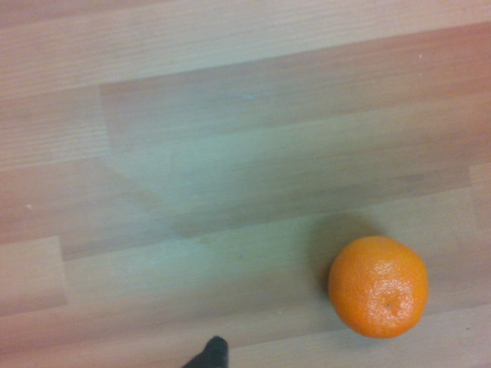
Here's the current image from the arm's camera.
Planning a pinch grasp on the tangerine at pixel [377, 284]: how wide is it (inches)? ~2.0 in
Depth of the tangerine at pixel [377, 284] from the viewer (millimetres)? ~238 mm
